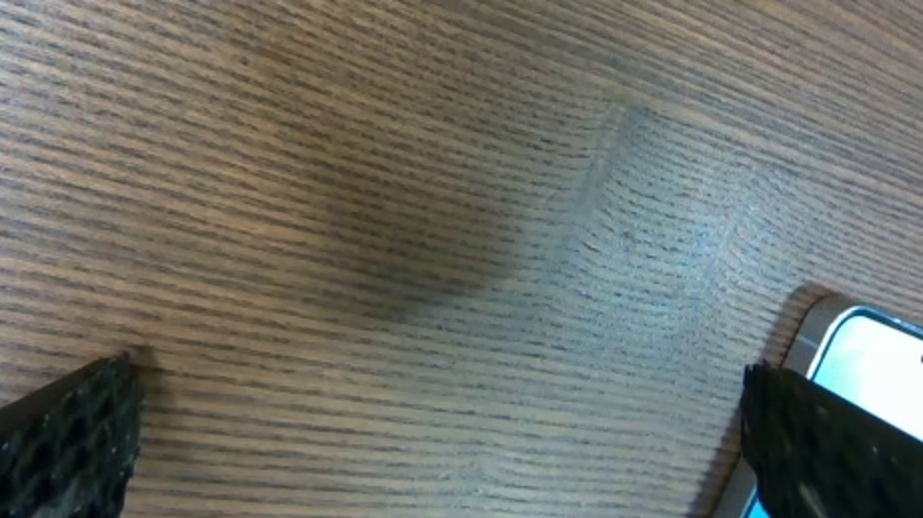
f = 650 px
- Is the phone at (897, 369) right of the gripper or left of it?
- right
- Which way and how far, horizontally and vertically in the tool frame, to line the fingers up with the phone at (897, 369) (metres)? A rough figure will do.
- It's 0.11m to the right and 0.04m down in the gripper's frame.
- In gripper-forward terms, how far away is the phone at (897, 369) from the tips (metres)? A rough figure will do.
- Still 0.05m.
